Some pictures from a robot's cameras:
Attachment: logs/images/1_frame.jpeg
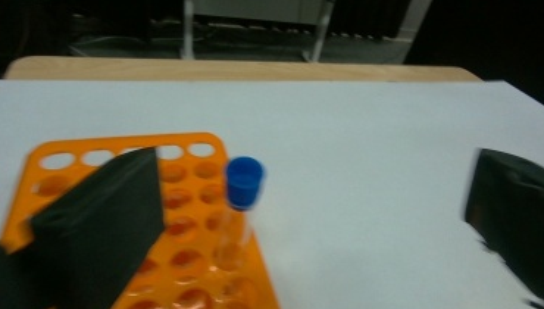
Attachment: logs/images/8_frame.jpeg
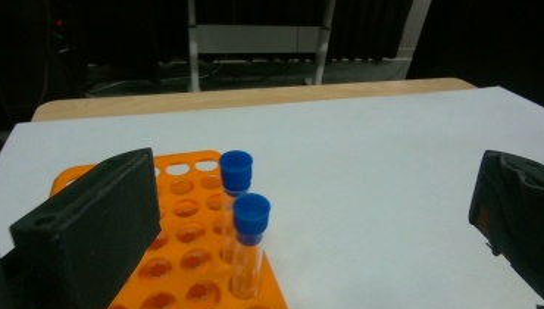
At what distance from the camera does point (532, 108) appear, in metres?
0.554m
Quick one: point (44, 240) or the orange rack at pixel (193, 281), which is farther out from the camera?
The orange rack at pixel (193, 281)
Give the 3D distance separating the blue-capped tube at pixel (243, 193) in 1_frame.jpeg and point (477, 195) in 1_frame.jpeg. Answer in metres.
0.081m
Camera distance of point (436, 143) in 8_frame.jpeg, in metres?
0.420m
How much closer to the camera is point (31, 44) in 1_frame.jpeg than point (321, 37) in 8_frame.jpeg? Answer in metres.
0.628m
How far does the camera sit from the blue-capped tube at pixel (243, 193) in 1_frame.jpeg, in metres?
0.129m
